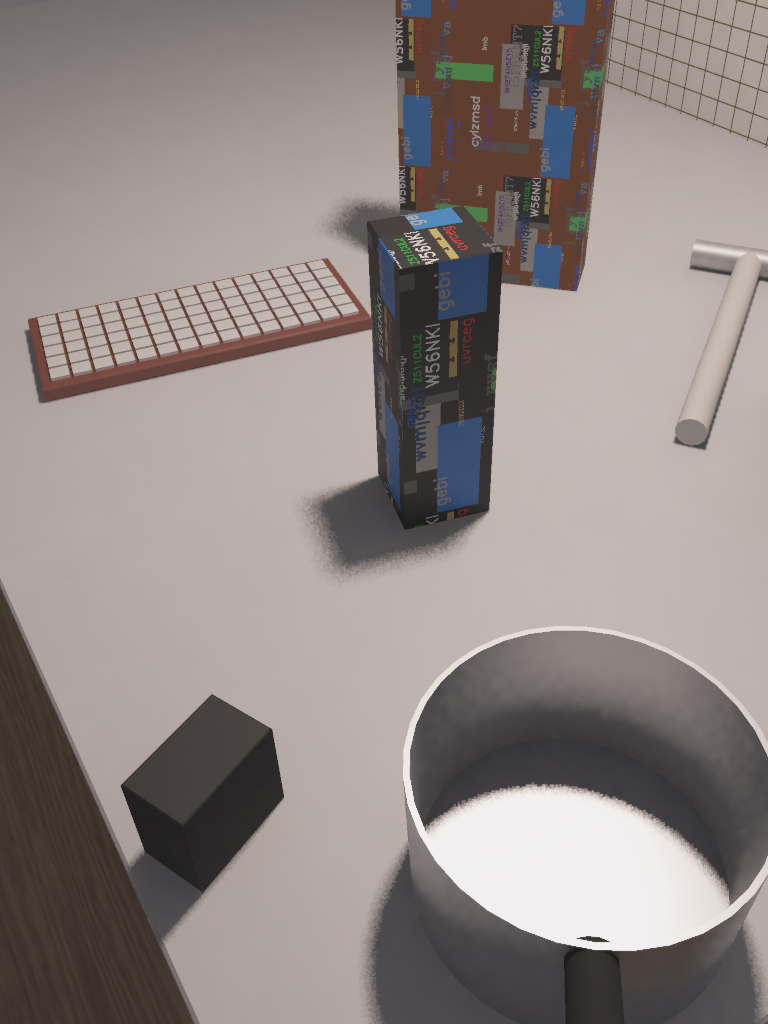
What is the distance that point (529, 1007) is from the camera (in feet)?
1.439

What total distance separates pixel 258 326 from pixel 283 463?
19.0cm

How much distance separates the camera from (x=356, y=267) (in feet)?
3.327

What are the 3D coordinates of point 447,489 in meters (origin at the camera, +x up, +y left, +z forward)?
(0.016, -0.045, 0.697)

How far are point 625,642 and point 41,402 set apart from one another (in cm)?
56.6

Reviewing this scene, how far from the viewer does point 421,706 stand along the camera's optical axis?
18.71 inches

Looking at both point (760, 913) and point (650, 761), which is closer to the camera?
point (760, 913)

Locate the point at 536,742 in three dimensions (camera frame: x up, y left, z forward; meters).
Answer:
(-0.133, -0.088, 0.566)

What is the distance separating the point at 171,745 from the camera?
1.638 feet

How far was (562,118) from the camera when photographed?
859 mm

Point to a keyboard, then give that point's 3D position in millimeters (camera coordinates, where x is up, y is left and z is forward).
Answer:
(192, 327), at (171, 177, 907)

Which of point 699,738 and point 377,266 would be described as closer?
point 699,738

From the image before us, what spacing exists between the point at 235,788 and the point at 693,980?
0.230 metres

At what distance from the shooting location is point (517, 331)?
0.910 metres

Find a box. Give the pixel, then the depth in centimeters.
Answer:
[205, 791], 47.8 centimeters

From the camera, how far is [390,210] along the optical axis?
3.655 ft

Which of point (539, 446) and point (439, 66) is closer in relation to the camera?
point (539, 446)

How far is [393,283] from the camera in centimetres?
59.1

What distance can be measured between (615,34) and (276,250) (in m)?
0.655
